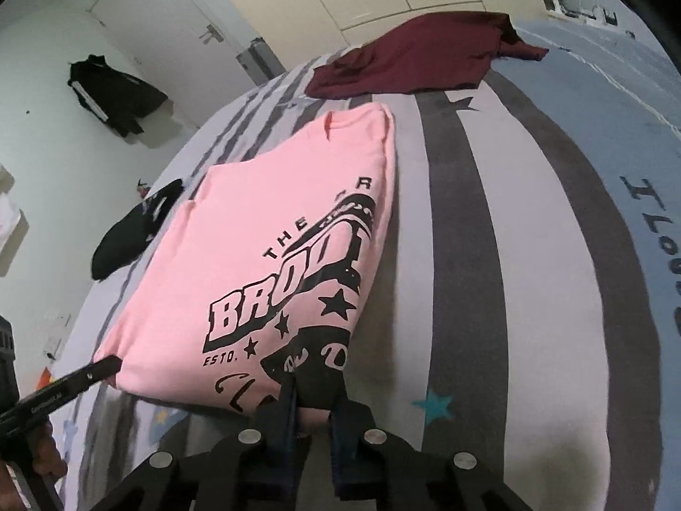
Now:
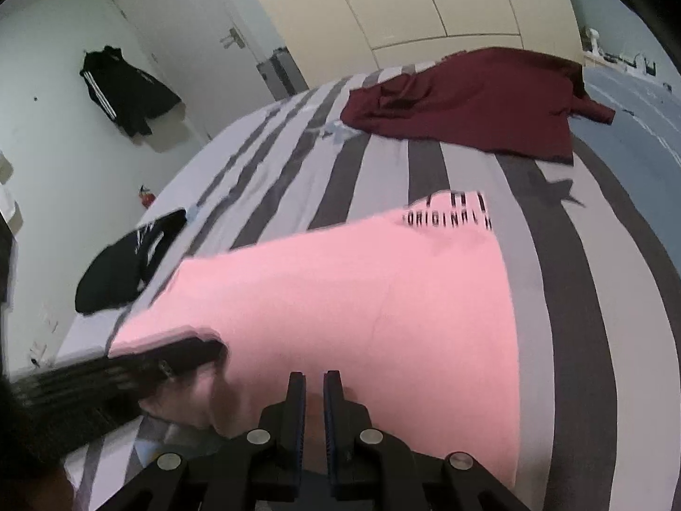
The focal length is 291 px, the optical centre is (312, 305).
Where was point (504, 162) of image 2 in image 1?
[420, 96]
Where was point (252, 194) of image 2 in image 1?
[234, 158]
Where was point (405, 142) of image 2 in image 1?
[349, 99]
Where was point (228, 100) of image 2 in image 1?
[213, 92]
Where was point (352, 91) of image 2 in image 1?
[316, 69]
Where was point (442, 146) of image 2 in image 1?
[375, 95]
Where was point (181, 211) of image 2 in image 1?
[179, 181]
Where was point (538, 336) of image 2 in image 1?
[420, 185]
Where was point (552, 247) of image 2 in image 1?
[441, 138]
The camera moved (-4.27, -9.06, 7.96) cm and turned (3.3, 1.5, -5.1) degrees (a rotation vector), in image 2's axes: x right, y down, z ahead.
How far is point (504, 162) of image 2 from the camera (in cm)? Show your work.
In image 1: (420, 96)
Lens distortion: too large to triangulate
Depth: about 22.1 cm
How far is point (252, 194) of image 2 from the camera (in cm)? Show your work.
In image 1: (234, 158)
Lens distortion: too large to triangulate
Depth: about 40.0 cm
